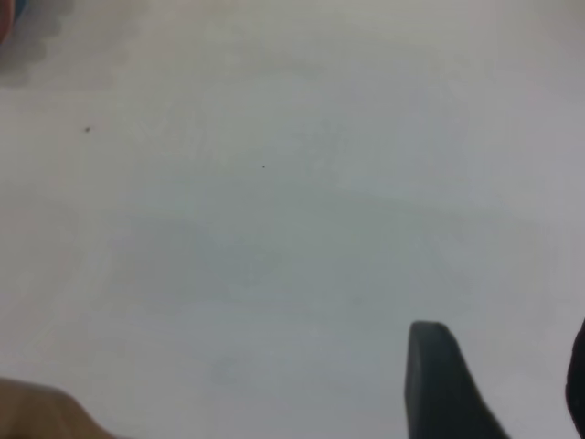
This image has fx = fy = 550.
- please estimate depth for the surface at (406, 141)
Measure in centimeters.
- 55.0 cm from the camera.
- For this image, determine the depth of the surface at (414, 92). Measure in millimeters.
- Roughly 583 mm from the viewpoint.
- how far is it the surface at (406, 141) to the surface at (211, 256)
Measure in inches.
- roughly 8.8 in
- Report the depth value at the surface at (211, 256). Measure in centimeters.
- About 48.4 cm.
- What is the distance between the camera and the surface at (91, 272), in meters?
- Around 0.475 m.
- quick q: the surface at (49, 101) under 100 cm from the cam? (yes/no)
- Yes.
